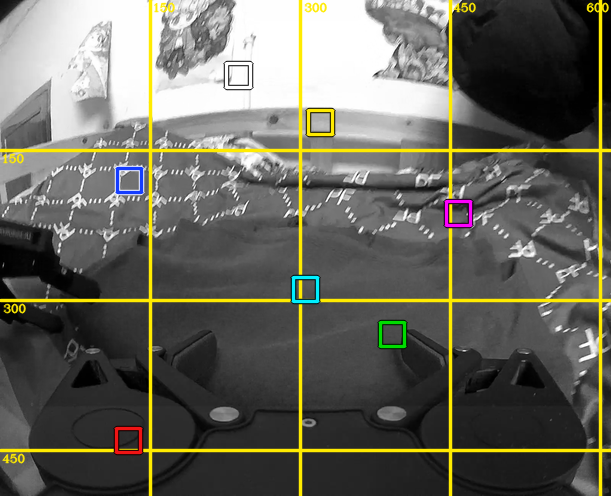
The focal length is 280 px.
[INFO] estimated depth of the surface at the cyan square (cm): 24.4
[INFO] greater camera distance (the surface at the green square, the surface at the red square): surface at the green square
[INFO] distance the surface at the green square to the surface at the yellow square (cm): 49.9
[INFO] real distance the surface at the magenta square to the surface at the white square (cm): 60.6
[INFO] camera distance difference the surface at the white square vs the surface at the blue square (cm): 17.6
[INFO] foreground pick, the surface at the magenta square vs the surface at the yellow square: surface at the magenta square
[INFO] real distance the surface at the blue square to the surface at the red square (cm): 49.9
